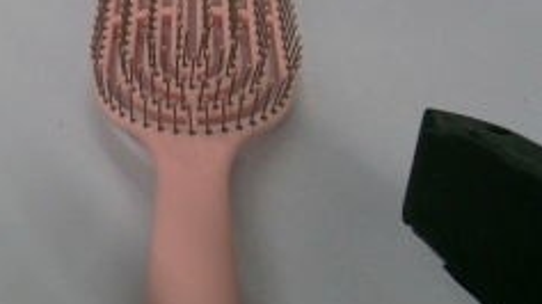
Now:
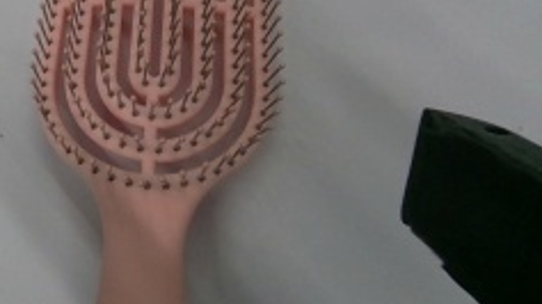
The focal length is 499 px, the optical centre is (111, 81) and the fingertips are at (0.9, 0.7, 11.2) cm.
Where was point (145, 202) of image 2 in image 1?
[190, 145]
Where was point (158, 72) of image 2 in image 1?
[195, 57]
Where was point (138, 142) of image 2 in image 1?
[182, 104]
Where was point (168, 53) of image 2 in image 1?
[202, 45]
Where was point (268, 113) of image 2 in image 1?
[292, 86]
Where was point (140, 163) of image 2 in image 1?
[185, 121]
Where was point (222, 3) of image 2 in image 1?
[245, 11]
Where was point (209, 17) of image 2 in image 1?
[235, 21]
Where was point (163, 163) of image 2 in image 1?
[204, 117]
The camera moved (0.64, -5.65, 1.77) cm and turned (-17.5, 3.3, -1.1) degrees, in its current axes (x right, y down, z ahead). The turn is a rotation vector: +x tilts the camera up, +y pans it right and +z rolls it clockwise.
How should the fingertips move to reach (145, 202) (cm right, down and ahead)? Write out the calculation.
Same point in image 1: (190, 145)
Lens distortion: small
Corrected for the turn = (190, 145) rotated by (17.5, -3.3, 1.1) degrees = (161, -7)
Parallax in y = -7 − 202 = -209 px
Pixels from centre = -7 − 81 = -88 px
Depth = (focal length × move down − pixels from centre × move ahead) / parallax = (499 × (-5.65) − (-88) × 1.77) / (-209) = (-2819.35 − (-155.76)) / (-209) = -2663.59 / (-209) = 12.7 cm
Right of the camera = (x − centre x) × depth / focal length = (145 − 111) × 12.7 / 499 = 0.9 cm
Down from the camera = (y − centre y) × depth / focal length = (202 − 81) × 12.7 / 499 = 3.1 cm
Offset = (right, down, depth) − fingertips = (0.9, 3.1, 12.7) − (0.9, 0.7, 11.2) = (0.0, 2.4, 1.5) cm
Would closing now pinch that exact spot? no
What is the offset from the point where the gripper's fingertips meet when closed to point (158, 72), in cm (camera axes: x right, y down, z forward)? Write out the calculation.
Same point in image 1: (195, 57)
Lens distortion: small
Corrected for the turn = (195, 57) rotated by (17.5, -3.3, 1.1) degrees = (172, -101)
Parallax in y = -101 − 72 = -173 px
Pixels from centre = -101 − 81 = -182 px
Depth = (focal length × move down − pixels from centre × move ahead) / parallax = (499 × (-5.65) − (-182) × 1.77) / (-173) = (-2819.35 − (-322.14)) / (-173) = -2497.21 / (-173) = 14.4 cm
Right of the camera = (x − centre x) × depth / focal length = (158 − 111) × 14.4 / 499 = 1.4 cm
Down from the camera = (y − centre y) × depth / focal length = (72 − 81) × 14.4 / 499 = -0.3 cm
Offset = (right, down, depth) − fingertips = (1.4, -0.3, 14.4) − (0.9, 0.7, 11.2) = (0.5, -1.0, 3.2) cm
Would closing now pinch that exact spot? no
